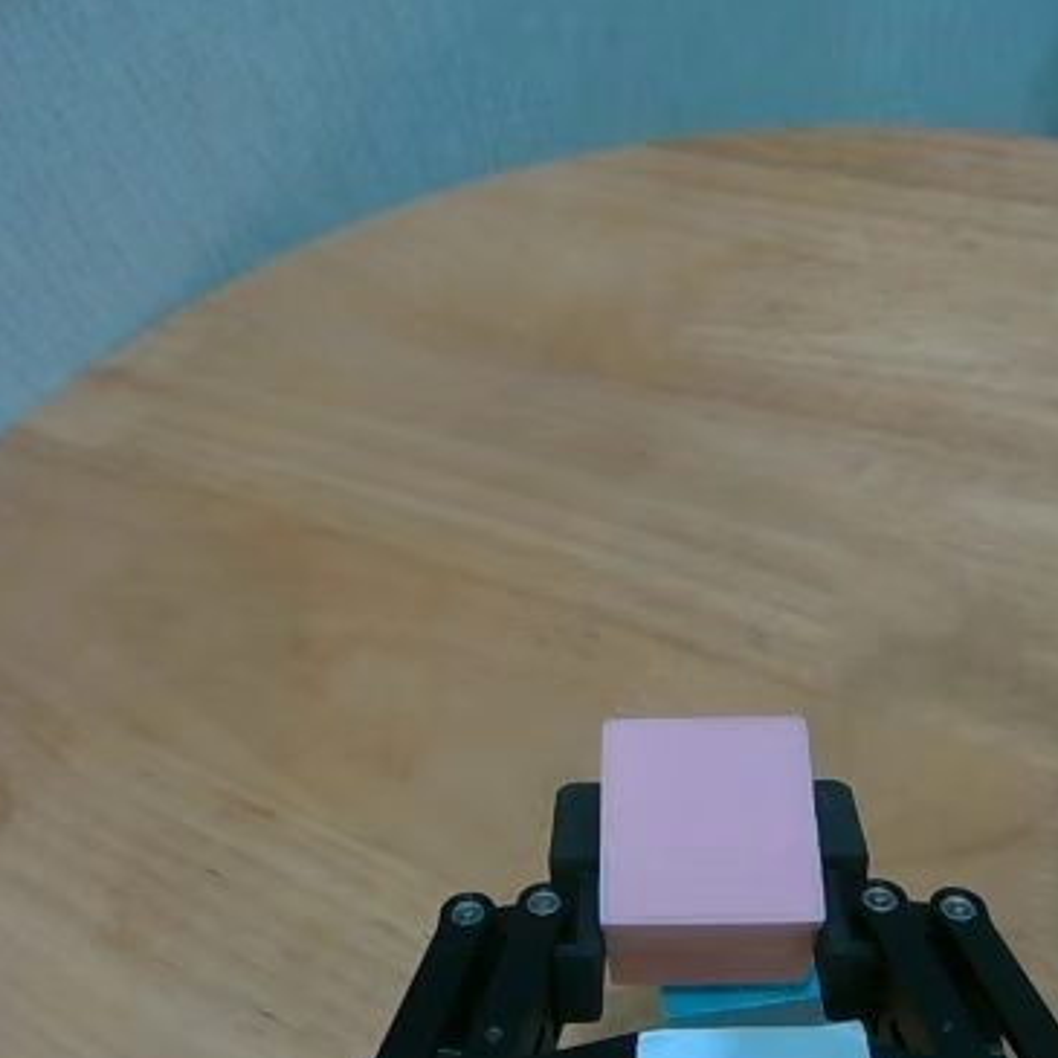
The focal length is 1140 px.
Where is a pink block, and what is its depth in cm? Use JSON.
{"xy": [714, 897], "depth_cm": 14.2}
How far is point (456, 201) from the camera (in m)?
0.417
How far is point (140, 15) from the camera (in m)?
0.350
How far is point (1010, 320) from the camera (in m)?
0.341
